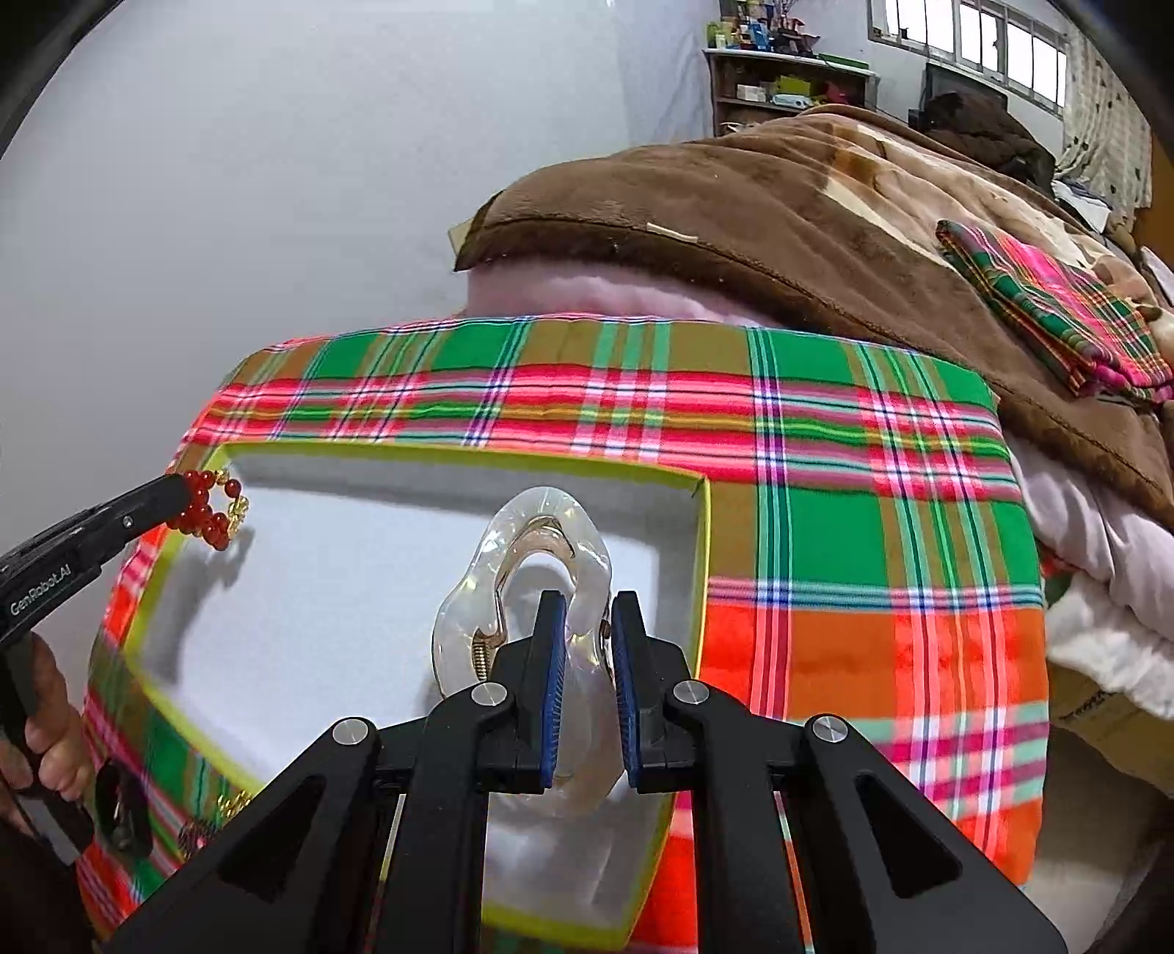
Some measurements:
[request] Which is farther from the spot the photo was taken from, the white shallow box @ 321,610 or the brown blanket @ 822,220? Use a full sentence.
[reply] Of the pair the white shallow box @ 321,610 and the brown blanket @ 822,220, the one farther out is the brown blanket.
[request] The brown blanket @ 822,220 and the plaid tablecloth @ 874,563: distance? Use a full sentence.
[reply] Going straight from the brown blanket @ 822,220 to the plaid tablecloth @ 874,563 covers 36.1 centimetres.
